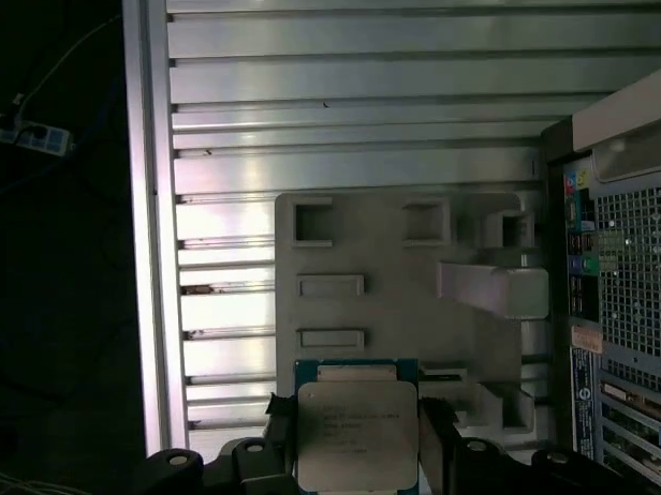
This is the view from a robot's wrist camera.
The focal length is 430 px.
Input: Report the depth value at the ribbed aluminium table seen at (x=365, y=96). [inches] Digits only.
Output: 14.9
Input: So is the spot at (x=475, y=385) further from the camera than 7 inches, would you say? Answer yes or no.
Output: Yes.
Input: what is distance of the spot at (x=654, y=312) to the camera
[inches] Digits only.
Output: 10.9
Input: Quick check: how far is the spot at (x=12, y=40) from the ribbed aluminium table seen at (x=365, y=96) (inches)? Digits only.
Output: 49.3
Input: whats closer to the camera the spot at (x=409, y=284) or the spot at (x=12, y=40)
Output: spot at (x=409, y=284)
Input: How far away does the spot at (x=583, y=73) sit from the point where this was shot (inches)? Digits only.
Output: 15.2
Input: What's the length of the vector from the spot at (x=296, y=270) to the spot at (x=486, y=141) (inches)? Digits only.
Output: 8.1
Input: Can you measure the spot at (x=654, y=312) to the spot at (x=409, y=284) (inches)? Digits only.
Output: 6.8
